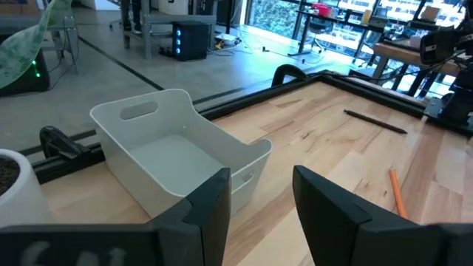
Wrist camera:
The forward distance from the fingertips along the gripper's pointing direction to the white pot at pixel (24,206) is 6.0 centimetres.
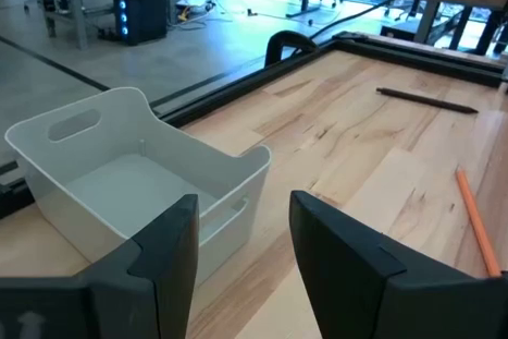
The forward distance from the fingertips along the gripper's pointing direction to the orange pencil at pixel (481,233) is 17.4 centimetres.
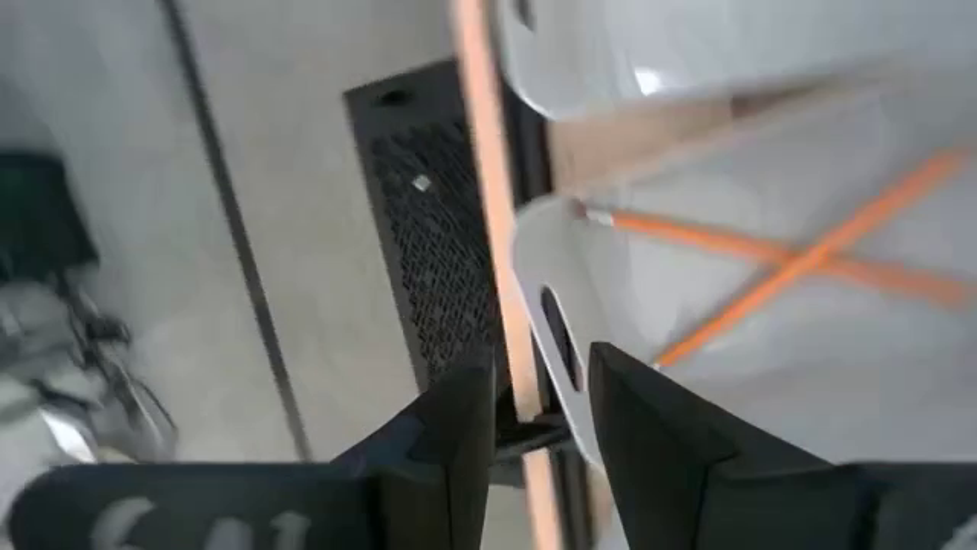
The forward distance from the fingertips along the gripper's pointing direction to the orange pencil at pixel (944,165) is 12.2 centimetres.
